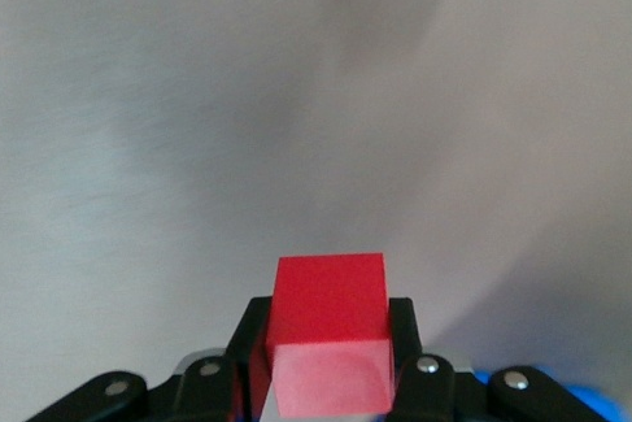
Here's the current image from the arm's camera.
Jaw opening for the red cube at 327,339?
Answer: Just about 3.4 cm.
